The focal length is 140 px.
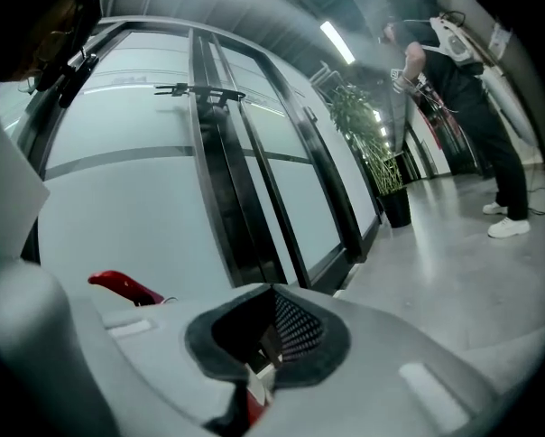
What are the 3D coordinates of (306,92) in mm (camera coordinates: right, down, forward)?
(456, -1702, 1414)

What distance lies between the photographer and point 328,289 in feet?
2.246

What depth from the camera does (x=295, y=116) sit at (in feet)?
3.327

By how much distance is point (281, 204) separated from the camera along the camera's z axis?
1.674 ft

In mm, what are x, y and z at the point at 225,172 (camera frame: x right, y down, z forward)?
(-182, -178, 491)

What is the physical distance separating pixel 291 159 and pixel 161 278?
859 mm

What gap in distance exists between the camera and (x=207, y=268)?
0.377 metres

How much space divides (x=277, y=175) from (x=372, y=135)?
1435mm

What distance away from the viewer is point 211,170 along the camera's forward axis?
1.505 ft

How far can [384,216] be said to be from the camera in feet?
5.996

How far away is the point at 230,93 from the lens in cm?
50.4

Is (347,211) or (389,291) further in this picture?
(347,211)

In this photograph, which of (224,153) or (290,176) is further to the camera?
(290,176)

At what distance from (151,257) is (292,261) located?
0.463 metres

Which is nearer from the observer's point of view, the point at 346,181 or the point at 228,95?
the point at 228,95

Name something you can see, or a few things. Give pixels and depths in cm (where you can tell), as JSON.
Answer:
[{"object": "potted plant", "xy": [380, 160], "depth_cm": 121.6}, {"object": "lever", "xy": [121, 284]}, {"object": "person", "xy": [461, 88]}]

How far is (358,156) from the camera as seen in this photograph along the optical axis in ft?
6.093

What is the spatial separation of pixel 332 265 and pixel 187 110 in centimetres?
111.4
